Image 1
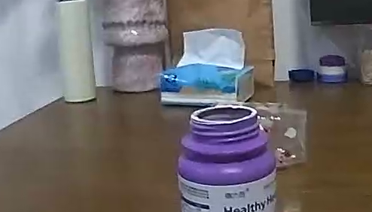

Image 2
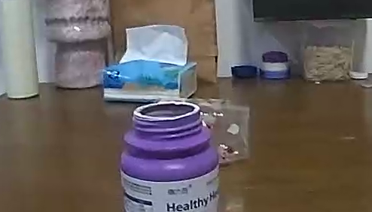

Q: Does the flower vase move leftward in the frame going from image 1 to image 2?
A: Yes.
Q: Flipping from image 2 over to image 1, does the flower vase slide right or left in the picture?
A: Right.
